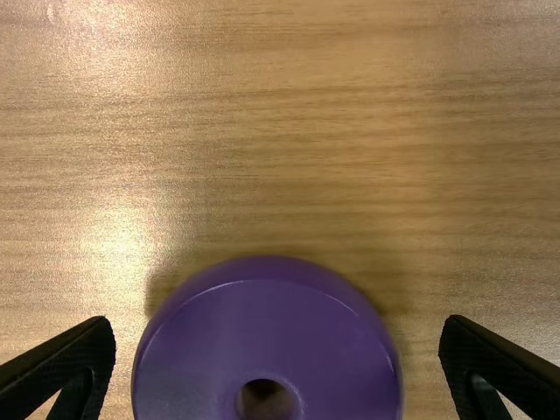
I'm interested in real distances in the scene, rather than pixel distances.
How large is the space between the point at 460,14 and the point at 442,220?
2.40 inches

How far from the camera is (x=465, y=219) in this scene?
10.4cm

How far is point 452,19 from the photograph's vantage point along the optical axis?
99 millimetres

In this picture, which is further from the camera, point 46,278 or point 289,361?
point 46,278

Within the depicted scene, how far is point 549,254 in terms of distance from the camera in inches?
4.11

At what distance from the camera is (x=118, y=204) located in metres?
0.108

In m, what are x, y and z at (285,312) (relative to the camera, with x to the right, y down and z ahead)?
(0.003, 0.026, 0.088)

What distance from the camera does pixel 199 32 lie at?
102mm

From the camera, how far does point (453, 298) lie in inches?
4.22

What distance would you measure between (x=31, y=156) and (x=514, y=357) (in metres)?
0.140

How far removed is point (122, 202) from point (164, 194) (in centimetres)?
1.4

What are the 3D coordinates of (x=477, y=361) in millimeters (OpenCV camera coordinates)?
(46, 34, 77)

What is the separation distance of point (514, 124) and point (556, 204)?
0.092 ft

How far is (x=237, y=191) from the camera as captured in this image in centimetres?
10.6

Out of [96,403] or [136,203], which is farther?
[136,203]

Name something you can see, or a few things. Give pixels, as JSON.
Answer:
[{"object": "purple ring", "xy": [263, 342]}]

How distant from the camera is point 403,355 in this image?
11.0 cm
